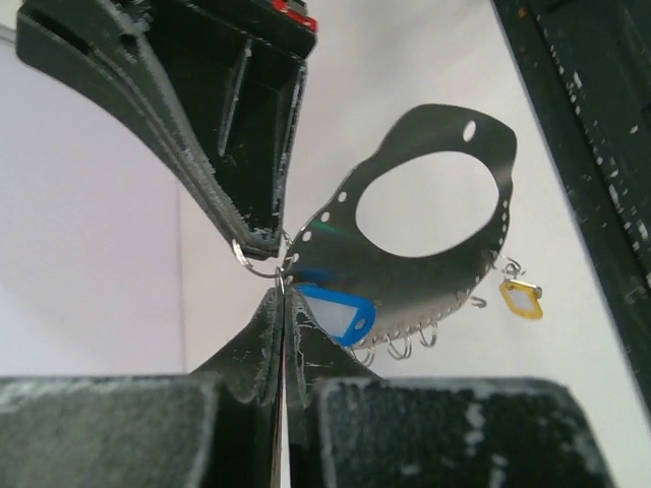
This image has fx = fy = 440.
[request] I want to know how far pixel (413, 374) is from the camera.
[reply] approx. 49.6 cm
[request] Depth of pixel (78, 158) from the viewer?
[reply] approx. 82.3 cm
[request] What's the depth of pixel (239, 451) in this frame?
[reply] approx. 4.7 cm
[request] How far away from the viewer does pixel (371, 113) sit?
[reply] approx. 60.0 cm
[request] Is pixel (271, 43) less than 11 cm out from the lens?
[reply] no
[request] What's the camera depth reading for pixel (62, 190)?
[reply] approx. 77.9 cm
[request] i need the depth for pixel (179, 102)
[reply] approx. 15.0 cm
